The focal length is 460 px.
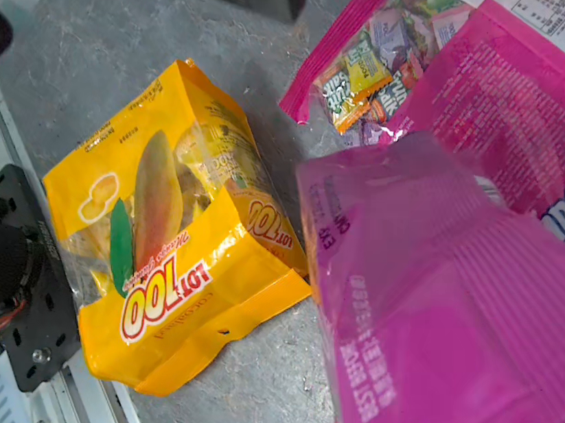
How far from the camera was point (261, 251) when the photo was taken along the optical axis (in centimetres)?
26.8

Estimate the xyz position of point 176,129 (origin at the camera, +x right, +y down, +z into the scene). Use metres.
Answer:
(-0.062, -0.047, 0.320)

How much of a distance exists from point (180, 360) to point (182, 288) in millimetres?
61

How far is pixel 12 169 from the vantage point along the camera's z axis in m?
0.502

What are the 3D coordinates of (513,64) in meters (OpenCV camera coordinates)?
(0.120, -0.072, 0.225)

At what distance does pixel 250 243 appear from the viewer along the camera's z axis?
265mm

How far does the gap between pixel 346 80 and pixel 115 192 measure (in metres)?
0.168

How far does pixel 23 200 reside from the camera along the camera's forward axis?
0.479 metres

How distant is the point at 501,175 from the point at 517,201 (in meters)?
0.015

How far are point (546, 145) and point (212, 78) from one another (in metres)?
0.278

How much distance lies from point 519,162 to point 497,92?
0.121 feet

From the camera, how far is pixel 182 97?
318 millimetres

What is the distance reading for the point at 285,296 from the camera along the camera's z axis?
29.7cm

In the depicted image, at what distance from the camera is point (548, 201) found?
205mm

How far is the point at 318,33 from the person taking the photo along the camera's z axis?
361 millimetres

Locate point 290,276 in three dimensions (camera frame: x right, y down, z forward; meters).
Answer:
(0.007, 0.037, 0.285)

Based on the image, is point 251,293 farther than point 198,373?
No

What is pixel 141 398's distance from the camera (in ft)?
1.173

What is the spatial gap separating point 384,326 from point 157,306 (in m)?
0.221
